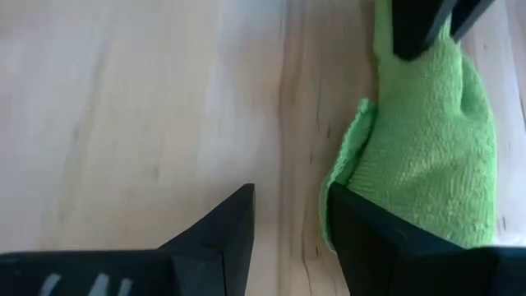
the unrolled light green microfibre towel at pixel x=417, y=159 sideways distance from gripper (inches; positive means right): +1.9
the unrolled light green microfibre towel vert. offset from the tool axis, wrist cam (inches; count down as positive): -0.6
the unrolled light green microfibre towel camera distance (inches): 4.0
